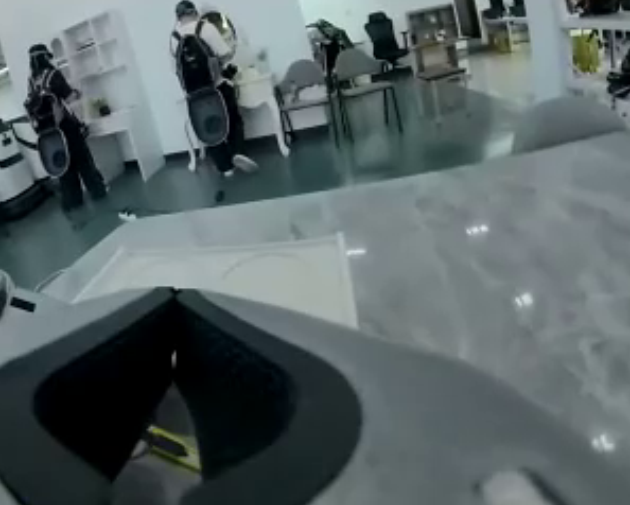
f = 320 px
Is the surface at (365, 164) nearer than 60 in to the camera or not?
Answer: No
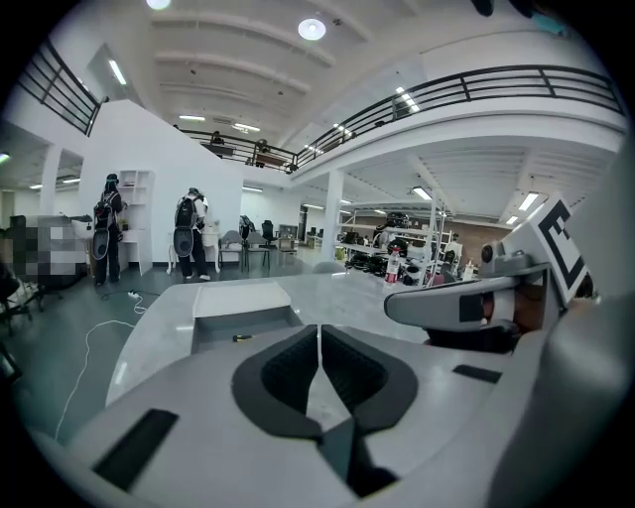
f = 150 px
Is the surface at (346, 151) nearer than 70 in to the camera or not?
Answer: No
